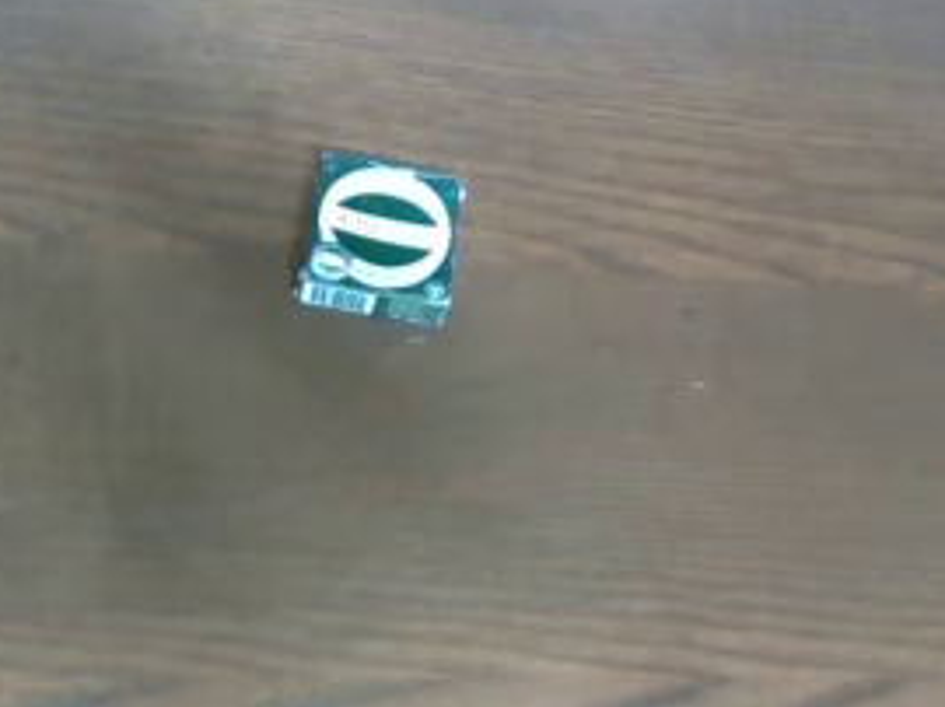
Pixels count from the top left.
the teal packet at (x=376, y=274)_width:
6 centimetres
